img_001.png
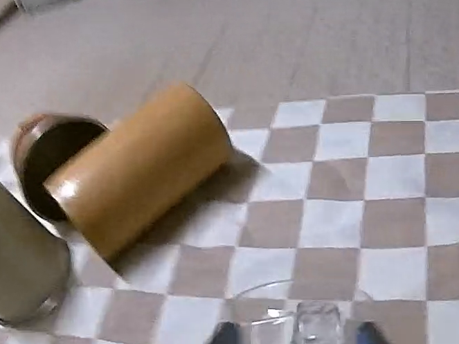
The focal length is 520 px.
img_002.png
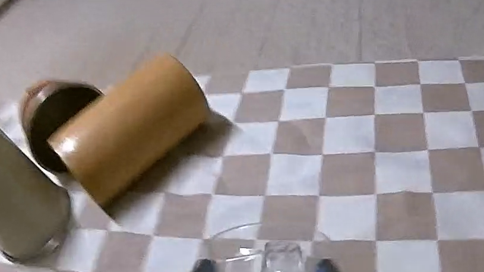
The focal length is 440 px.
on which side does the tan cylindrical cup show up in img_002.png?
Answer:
left
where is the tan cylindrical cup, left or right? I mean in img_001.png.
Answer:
left
